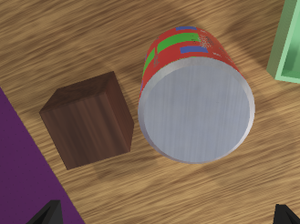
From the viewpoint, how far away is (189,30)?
285 millimetres

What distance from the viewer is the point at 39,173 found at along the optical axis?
1.26m

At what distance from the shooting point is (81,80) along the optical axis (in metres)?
0.33

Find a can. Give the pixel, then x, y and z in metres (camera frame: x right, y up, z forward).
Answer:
(193, 97), at (0.027, 0.009, 0.217)

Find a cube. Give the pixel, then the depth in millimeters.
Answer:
(89, 121), 286 millimeters

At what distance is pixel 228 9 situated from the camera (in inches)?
11.85

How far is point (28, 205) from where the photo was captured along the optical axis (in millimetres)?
1319

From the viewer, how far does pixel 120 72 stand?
327 millimetres

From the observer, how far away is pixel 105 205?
1.272 feet
